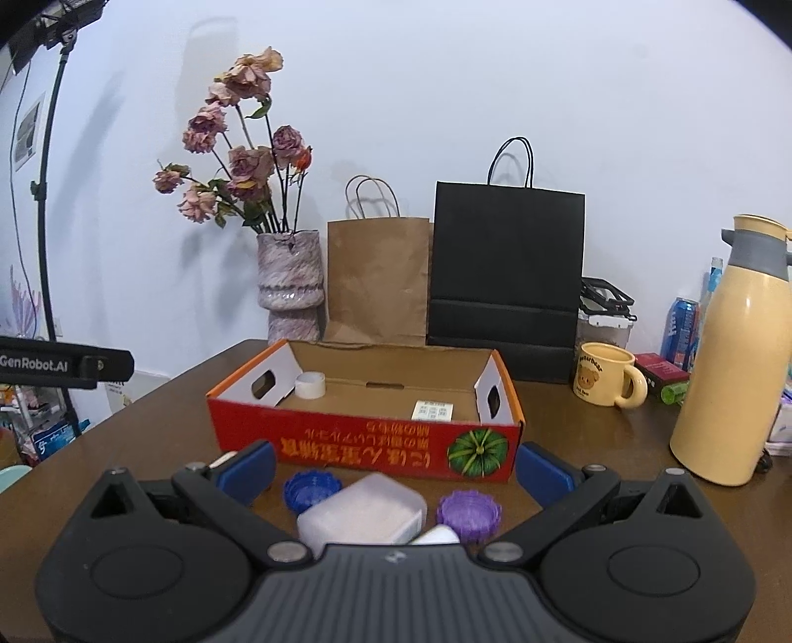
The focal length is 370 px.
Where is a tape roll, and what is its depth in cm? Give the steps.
Position in the image: (309, 385)
Endpoints: (295, 385), (325, 385)
Apparent size = 325 - 295 = 30 px
Real size ≈ 4.5 cm
Distance from the camera = focal length × real size / apparent size = 370 × 4.5 / 30 = 55.5 cm
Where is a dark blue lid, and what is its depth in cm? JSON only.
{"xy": [306, 489], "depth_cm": 31.0}
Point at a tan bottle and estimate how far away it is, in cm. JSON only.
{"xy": [708, 427], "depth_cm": 31.0}
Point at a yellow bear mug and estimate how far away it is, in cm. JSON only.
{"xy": [606, 369], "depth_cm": 49.8}
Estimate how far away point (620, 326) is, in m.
0.549
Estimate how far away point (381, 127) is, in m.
0.635
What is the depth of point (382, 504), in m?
0.267
